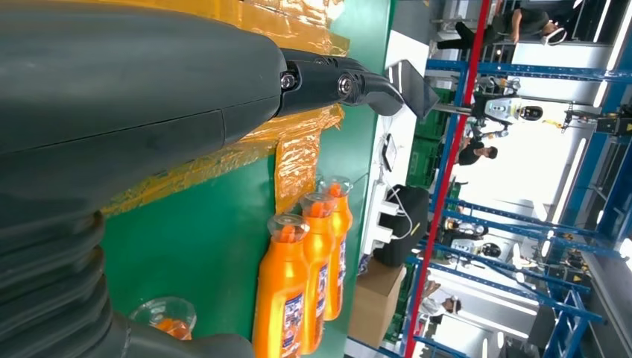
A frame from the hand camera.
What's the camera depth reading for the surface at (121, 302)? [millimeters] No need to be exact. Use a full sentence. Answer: The surface at (121, 302) lies at roughly 298 mm from the camera.
